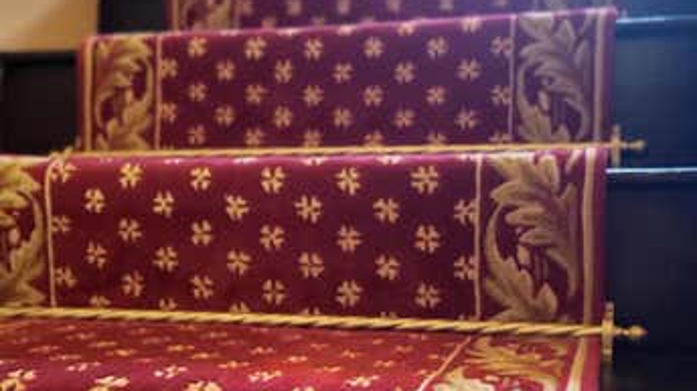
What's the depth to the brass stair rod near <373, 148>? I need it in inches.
65.6
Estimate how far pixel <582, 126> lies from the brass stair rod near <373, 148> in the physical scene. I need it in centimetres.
26.7
